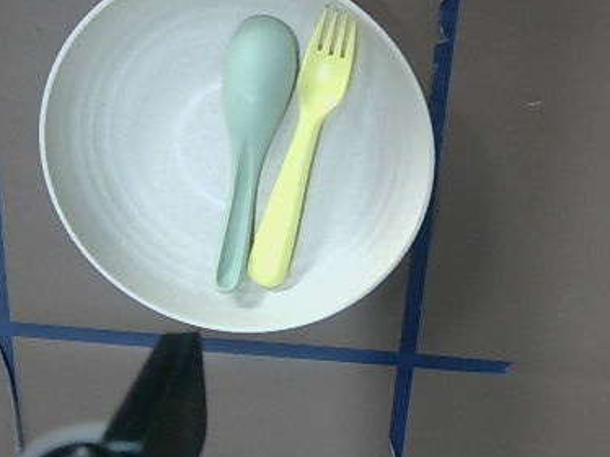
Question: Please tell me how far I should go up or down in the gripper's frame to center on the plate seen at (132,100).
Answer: Up: 2.2 centimeters

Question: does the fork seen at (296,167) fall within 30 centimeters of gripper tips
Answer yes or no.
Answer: Yes

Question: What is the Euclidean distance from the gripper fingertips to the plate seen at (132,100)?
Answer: Approx. 28.3 centimeters

